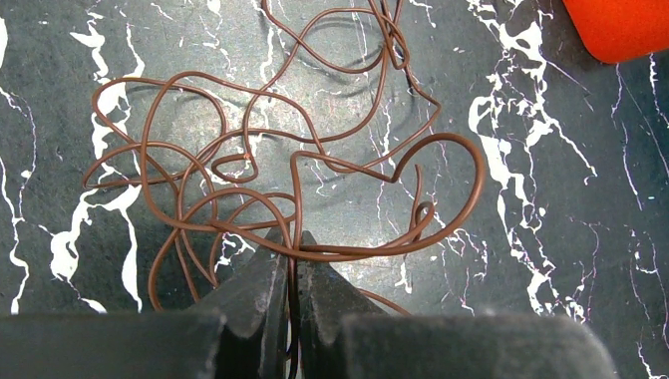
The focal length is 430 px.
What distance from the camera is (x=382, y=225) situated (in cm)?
22.2

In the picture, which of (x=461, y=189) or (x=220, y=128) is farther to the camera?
(x=461, y=189)

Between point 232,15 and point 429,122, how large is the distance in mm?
111

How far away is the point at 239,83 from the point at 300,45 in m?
0.036

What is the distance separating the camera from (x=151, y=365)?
3.0cm

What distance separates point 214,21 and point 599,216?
24.1 centimetres

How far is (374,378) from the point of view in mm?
31

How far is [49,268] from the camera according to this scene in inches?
6.85

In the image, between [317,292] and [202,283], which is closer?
[317,292]

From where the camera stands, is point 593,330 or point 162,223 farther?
point 593,330

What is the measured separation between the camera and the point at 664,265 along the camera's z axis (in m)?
0.280

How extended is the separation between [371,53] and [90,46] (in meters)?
0.132

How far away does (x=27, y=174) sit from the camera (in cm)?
17.1

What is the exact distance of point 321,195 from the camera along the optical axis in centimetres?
21.2

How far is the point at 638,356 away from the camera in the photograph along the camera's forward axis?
27.3cm

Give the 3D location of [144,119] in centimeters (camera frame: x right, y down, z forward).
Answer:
(-8.5, -3.1, 18.6)

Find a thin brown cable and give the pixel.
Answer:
(478, 181)

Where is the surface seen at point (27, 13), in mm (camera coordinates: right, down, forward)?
(-131, -75, 171)
